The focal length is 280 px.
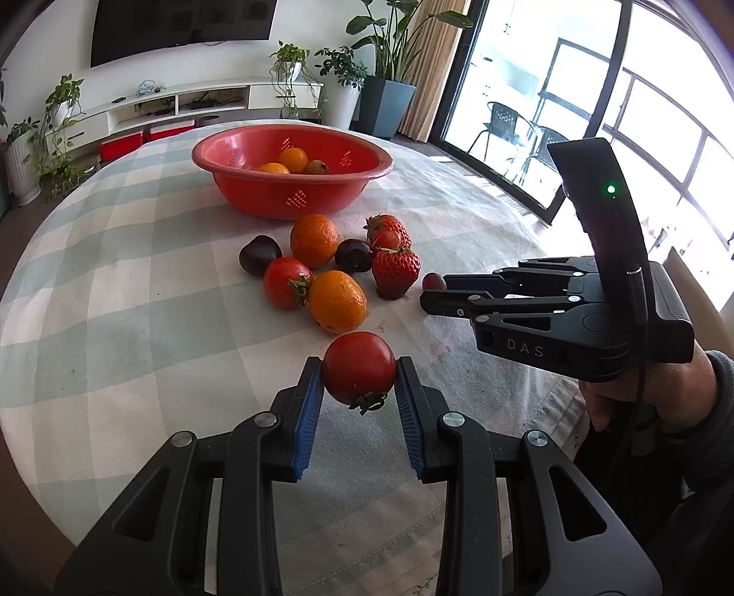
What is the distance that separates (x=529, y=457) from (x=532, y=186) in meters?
2.873

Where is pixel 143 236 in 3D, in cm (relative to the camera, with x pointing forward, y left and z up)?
(20.5, 20.0, 5.4)

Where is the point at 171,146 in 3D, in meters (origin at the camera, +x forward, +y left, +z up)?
(0.368, 0.329, 0.261)

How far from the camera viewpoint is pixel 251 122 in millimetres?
510

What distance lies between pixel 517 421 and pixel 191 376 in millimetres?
208

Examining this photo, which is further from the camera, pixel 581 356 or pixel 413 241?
pixel 413 241

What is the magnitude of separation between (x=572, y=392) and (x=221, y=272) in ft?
0.991

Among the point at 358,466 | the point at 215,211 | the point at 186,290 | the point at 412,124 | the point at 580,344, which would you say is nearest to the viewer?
the point at 580,344

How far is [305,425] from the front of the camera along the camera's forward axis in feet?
0.255

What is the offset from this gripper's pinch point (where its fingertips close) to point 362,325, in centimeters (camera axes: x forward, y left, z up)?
(6.2, -0.3, 1.4)

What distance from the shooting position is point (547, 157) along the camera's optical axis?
6.405 feet

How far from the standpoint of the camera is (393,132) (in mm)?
2551

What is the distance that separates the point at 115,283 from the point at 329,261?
0.585 feet

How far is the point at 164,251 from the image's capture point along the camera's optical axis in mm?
198

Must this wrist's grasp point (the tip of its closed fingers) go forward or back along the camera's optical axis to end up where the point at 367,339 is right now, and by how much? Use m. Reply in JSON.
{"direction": "back", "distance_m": 0.018}

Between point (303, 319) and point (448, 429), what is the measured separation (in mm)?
132

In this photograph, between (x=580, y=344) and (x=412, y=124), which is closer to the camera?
(x=580, y=344)

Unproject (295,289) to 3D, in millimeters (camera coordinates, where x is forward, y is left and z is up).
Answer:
(171, 38, 3)

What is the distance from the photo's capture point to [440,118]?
2.652m

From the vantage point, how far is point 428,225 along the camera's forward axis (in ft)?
1.025

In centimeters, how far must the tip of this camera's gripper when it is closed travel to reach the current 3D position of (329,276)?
6.4

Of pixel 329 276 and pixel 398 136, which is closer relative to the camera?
pixel 329 276

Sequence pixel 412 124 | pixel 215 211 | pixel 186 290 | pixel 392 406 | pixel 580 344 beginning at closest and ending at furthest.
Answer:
pixel 580 344
pixel 392 406
pixel 186 290
pixel 215 211
pixel 412 124

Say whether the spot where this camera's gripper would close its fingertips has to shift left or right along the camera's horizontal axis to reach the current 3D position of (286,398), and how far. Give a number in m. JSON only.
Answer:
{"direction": "left", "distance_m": 0.024}

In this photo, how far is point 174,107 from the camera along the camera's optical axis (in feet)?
5.231

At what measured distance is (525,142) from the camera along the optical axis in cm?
208.4

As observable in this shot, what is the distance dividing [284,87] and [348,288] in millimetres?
2610
